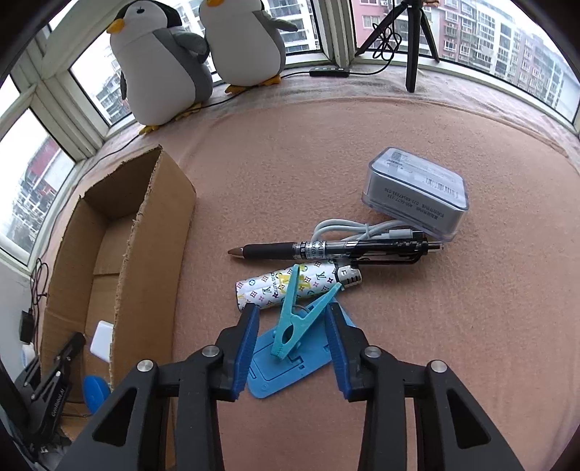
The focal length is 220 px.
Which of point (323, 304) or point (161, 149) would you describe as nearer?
point (323, 304)

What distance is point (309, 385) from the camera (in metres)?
0.119

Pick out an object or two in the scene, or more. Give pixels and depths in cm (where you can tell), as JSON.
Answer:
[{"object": "black pen", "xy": [334, 250], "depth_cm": 13.6}, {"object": "teal clothespin", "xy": [307, 322], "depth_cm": 12.1}, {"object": "patterned lighter", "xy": [264, 290], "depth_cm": 14.1}, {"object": "clear case", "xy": [417, 192]}, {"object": "blue card holder", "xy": [290, 366], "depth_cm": 12.2}, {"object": "white cable", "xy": [363, 230]}]

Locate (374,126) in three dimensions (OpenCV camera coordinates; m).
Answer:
(0.091, -0.138, 0.207)

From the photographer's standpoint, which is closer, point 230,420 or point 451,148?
point 230,420

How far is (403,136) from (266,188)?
0.155 meters

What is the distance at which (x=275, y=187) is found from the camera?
0.626ft

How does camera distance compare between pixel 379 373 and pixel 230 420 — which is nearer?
pixel 379 373

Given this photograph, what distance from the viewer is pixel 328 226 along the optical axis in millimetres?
148

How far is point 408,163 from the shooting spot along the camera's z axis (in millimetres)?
132

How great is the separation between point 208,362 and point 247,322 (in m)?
0.029

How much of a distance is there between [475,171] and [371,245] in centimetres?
16.2

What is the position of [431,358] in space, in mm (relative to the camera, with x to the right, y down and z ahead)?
(89, 67, 109)

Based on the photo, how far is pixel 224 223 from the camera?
18.5cm

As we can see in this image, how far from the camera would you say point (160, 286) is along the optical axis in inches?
5.43

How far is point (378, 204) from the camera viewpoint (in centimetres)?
13.1

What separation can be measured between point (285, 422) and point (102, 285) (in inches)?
9.29

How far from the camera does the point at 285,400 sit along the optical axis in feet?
0.385
